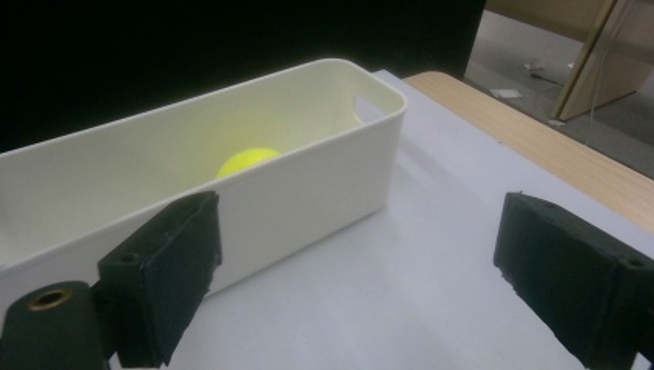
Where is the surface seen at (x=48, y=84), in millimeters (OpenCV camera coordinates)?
(-740, -272, 887)

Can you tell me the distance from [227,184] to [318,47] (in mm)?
1060

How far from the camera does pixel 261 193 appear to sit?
0.620 feet

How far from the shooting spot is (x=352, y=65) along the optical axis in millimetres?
263

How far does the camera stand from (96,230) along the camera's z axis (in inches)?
5.90

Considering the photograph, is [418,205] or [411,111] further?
[411,111]

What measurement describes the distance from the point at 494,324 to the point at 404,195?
120 mm

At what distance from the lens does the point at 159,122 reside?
227 mm

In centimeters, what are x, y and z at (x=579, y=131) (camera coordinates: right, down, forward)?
(113.4, -24.2, 148.4)

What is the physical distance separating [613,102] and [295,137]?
2.005 meters

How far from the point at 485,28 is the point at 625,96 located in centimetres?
106.2

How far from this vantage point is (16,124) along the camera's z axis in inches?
36.99

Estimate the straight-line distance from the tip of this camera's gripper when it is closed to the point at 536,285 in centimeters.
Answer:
5.5

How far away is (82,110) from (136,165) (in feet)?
3.050

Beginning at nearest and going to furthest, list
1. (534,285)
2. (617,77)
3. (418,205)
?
1. (534,285)
2. (418,205)
3. (617,77)

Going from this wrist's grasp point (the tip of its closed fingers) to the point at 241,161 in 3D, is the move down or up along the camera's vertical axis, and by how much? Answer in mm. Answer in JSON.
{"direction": "up", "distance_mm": 25}

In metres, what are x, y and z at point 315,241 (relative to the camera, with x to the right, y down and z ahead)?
(-0.008, 0.041, 0.250)

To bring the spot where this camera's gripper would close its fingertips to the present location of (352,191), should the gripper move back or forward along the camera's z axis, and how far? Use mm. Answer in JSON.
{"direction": "forward", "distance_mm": 122}

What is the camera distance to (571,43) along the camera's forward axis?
2141 millimetres

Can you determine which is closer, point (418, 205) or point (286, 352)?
point (286, 352)

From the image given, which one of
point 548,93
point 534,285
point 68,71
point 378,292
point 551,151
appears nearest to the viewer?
point 534,285

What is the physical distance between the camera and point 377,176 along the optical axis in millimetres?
239

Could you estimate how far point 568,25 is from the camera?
1.373 metres

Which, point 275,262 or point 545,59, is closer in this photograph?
point 275,262

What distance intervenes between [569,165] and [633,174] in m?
0.057

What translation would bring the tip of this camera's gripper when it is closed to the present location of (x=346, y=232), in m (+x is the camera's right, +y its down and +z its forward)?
(0.007, 0.028, 0.150)

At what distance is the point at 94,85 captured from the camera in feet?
2.986
